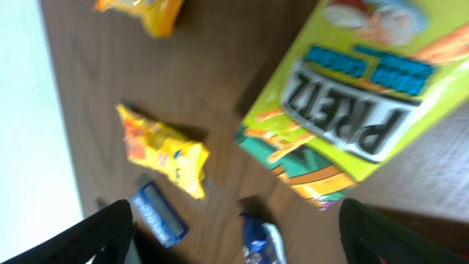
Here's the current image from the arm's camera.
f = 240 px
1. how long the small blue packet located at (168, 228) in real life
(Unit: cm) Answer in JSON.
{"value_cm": 7.7}
